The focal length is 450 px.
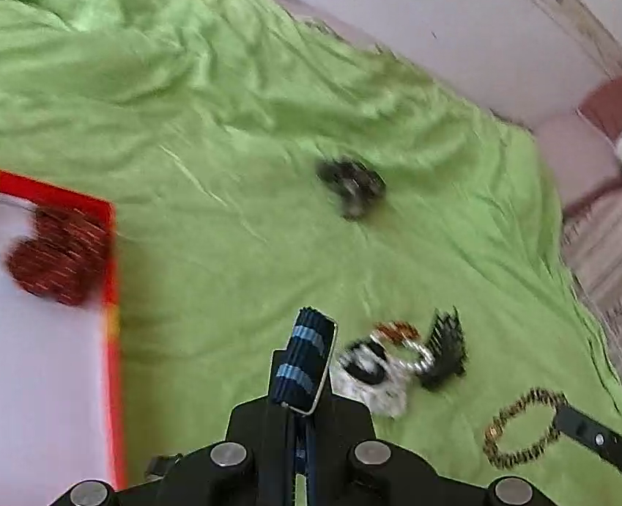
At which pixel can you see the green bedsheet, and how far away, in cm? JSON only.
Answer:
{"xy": [195, 123], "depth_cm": 59.3}

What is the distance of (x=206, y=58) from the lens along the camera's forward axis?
59.3 cm

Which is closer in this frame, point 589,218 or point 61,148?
point 61,148

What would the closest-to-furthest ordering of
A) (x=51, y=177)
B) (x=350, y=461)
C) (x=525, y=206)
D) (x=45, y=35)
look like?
(x=350, y=461)
(x=51, y=177)
(x=45, y=35)
(x=525, y=206)

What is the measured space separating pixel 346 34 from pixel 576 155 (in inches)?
24.11

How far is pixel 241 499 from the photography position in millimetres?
70

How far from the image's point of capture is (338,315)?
461 millimetres

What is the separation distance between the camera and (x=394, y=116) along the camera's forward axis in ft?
2.31

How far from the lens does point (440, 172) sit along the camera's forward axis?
75.0 centimetres

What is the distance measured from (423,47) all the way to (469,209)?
43.5 cm

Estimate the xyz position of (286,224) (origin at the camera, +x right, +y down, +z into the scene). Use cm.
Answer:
(-2.9, -3.3, 53.1)

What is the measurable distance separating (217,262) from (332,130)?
342mm

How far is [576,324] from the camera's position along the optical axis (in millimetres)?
729

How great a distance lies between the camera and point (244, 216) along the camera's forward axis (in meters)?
0.50

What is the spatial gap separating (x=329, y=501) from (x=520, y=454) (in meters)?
0.47

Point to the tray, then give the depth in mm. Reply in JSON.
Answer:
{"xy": [110, 343], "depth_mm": 272}

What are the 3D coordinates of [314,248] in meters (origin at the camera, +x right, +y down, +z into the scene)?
(0.004, -0.006, 0.524)

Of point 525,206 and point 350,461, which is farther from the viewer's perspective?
point 525,206

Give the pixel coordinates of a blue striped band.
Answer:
(302, 363)

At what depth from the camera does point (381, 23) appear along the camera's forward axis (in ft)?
2.93
